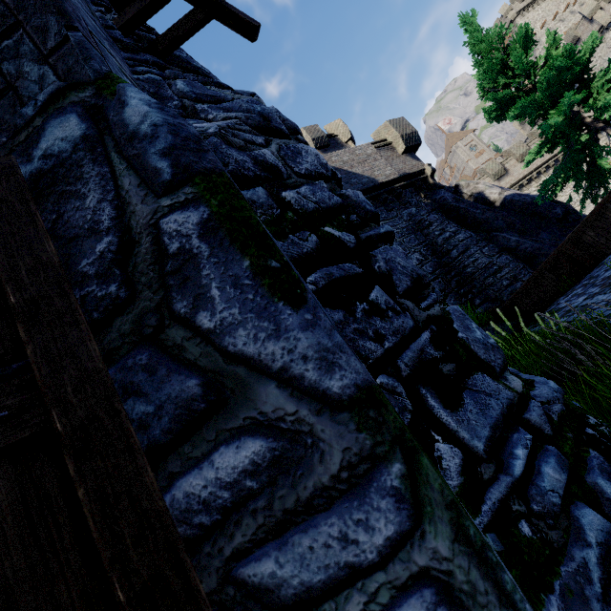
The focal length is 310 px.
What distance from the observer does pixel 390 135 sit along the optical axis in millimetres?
15742

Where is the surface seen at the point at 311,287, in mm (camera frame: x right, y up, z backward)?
(35, 100, -1724)

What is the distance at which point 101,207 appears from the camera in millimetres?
988

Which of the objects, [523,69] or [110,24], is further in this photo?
[523,69]

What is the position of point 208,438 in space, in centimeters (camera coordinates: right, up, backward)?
(-25, -34, -78)

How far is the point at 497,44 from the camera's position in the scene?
1253 cm

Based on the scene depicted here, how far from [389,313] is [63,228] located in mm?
1606

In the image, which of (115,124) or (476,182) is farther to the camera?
(476,182)

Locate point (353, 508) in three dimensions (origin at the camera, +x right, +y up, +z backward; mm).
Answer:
(107, -452, -680)

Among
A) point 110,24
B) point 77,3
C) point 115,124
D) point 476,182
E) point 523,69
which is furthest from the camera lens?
point 476,182

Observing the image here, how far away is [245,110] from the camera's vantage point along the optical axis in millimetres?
2523

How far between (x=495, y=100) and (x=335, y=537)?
1717 centimetres

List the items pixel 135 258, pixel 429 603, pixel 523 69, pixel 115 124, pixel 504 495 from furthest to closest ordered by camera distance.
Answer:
pixel 523 69 → pixel 504 495 → pixel 115 124 → pixel 135 258 → pixel 429 603

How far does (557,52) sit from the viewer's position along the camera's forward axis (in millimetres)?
11875

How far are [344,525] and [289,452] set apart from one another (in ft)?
0.63

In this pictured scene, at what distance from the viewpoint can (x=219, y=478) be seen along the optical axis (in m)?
0.75

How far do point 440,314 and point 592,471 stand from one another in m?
1.09

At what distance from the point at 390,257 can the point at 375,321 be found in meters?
0.70

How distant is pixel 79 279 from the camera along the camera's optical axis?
0.96 metres

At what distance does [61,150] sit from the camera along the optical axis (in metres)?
1.07

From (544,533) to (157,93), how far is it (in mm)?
3744

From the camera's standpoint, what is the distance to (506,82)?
1280 centimetres
